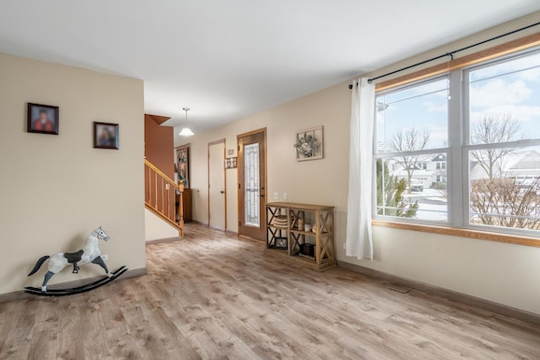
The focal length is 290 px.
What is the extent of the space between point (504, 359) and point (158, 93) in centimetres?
493

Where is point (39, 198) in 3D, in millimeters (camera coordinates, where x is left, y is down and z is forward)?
(2547, 208, 3200)

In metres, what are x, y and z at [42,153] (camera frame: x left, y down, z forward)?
(2.54, -0.29, 3.23)

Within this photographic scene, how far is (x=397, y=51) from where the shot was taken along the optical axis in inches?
130

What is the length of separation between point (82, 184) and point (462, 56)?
14.4 feet

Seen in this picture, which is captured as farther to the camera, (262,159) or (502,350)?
(262,159)

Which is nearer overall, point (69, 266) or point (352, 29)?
point (352, 29)

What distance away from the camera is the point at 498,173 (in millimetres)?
2819

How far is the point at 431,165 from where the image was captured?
331 cm

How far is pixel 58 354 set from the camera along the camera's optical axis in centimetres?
207

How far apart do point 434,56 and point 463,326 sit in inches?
105

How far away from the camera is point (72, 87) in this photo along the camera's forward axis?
3419 mm

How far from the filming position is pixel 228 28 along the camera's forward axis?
8.75 feet

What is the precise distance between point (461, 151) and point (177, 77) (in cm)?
344

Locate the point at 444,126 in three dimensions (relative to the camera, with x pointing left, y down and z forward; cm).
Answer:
(-188, -57, 320)

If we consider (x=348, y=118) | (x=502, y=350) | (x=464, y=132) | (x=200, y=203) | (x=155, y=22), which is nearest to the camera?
(x=502, y=350)

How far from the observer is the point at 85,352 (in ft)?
6.87

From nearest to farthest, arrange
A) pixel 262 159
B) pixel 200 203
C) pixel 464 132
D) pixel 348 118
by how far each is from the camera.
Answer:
pixel 464 132 < pixel 348 118 < pixel 262 159 < pixel 200 203

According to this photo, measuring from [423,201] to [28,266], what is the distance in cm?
443

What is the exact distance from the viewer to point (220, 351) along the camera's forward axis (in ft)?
6.94

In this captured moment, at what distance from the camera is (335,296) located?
313cm

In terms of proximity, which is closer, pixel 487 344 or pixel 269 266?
pixel 487 344

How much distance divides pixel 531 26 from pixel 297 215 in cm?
338
